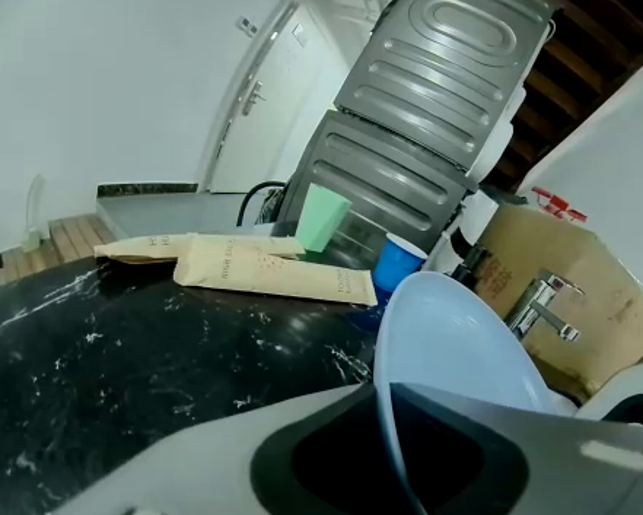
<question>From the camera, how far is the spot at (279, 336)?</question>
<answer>Approximately 165 mm.</answer>
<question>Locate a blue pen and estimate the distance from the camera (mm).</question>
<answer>I'd need a view that shows the blue pen, and this one doesn't.</answer>
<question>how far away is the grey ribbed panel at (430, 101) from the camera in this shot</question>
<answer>514 mm, roughly.</answer>
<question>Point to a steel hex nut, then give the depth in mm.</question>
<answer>No steel hex nut in view, so I can't say.</answer>
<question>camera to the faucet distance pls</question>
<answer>Looks like 247 mm.</answer>
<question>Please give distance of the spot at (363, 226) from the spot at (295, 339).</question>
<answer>Around 554 mm.</answer>
